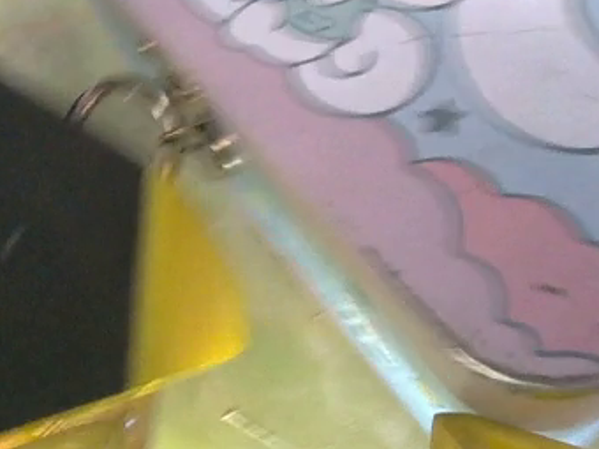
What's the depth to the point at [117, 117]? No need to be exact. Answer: It's 0.21 m away.
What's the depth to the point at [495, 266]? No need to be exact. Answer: It's 0.09 m away.
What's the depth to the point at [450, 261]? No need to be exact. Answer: It's 0.09 m away.
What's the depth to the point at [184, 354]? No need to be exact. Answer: It's 0.11 m away.
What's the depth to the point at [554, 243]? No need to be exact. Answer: It's 0.09 m away.
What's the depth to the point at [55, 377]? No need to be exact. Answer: It's 0.09 m away.
